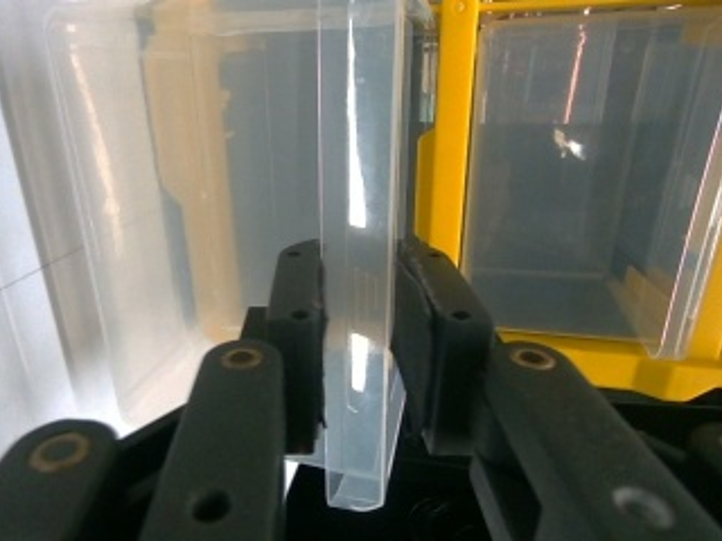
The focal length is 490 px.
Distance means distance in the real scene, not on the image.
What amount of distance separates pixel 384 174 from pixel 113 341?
0.436 ft

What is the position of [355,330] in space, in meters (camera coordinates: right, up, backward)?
(-0.001, -0.012, -0.095)

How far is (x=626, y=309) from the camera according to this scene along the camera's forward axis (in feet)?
0.686

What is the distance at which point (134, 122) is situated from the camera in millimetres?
173

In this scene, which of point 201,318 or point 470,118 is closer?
point 470,118

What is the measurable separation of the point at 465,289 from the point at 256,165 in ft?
0.410

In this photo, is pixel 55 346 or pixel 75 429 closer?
pixel 75 429

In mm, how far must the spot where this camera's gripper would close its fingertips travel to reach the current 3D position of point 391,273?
22

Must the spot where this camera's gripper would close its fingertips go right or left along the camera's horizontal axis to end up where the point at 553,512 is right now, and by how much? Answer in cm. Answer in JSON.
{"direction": "right", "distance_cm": 2.1}

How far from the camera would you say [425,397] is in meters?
0.082

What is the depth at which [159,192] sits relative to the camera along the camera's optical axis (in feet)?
0.631

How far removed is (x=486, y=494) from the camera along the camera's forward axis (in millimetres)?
71

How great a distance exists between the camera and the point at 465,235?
0.204 metres

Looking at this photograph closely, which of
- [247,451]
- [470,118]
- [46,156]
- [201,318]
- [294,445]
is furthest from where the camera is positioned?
[201,318]

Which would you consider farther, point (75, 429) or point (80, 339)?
point (80, 339)

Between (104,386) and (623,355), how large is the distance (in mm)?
190

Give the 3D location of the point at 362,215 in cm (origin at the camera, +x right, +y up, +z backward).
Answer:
(0.0, 1.0, -8.9)

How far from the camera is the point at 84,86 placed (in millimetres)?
148

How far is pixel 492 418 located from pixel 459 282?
1.00 inches

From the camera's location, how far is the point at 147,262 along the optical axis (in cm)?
18.8

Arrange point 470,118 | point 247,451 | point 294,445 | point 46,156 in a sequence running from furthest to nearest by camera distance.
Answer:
point 470,118, point 46,156, point 294,445, point 247,451

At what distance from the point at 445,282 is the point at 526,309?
0.129 metres

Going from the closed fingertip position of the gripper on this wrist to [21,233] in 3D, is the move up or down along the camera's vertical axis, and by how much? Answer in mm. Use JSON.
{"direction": "up", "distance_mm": 19}

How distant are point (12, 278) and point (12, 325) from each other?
0.043 ft

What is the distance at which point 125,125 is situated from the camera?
0.554 ft

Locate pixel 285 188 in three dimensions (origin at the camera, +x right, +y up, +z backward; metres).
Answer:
(-0.030, 0.032, -0.192)

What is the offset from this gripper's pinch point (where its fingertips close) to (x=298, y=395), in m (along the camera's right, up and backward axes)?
(-0.009, -0.012, 0.034)
